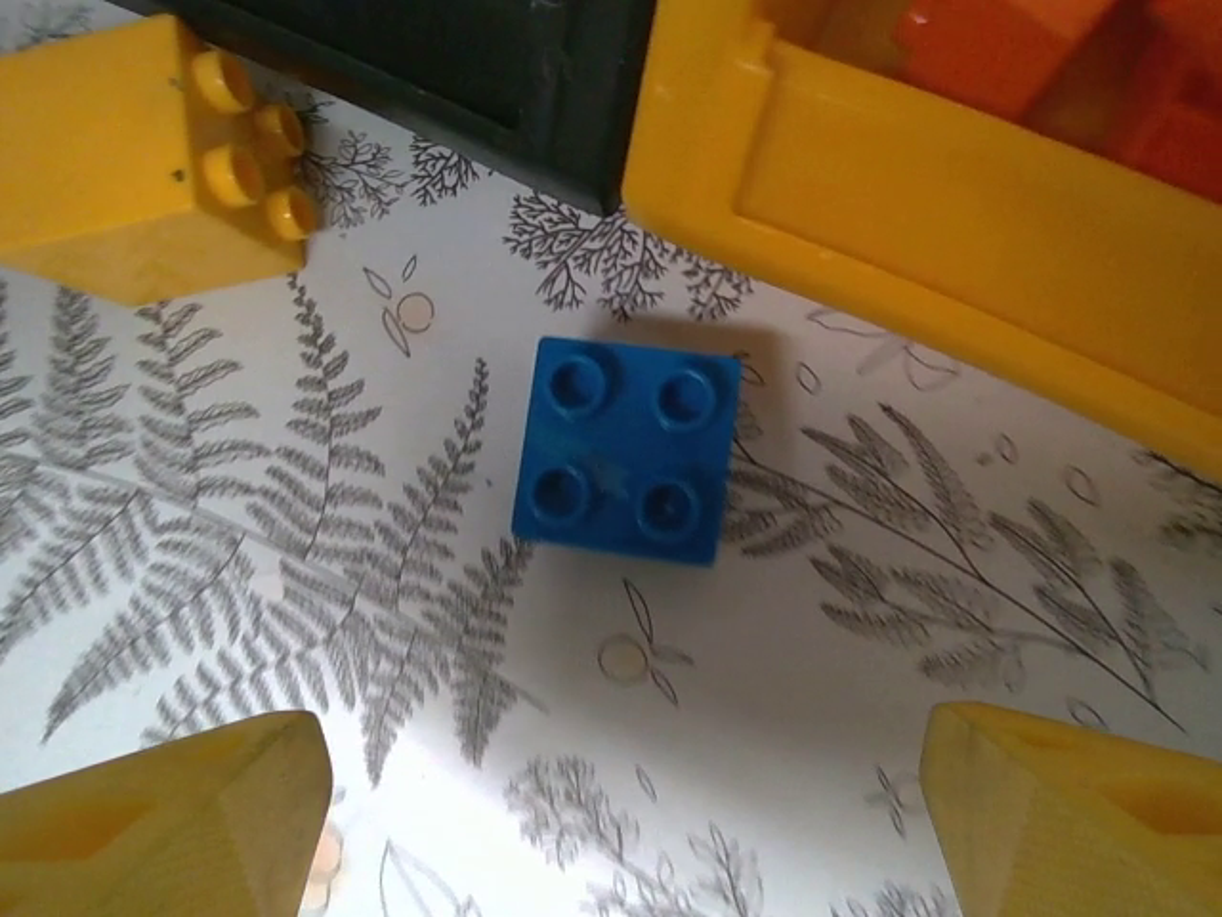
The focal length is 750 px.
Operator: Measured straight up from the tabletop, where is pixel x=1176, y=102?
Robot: around 2.7 centimetres
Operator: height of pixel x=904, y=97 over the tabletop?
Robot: around 4.7 centimetres
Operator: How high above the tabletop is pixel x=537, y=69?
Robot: around 4.1 centimetres
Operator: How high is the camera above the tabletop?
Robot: around 13.1 centimetres
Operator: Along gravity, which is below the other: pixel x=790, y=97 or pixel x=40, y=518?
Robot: pixel x=40, y=518
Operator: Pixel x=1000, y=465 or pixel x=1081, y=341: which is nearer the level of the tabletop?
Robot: pixel x=1000, y=465
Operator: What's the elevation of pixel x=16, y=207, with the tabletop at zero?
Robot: around 3.1 centimetres
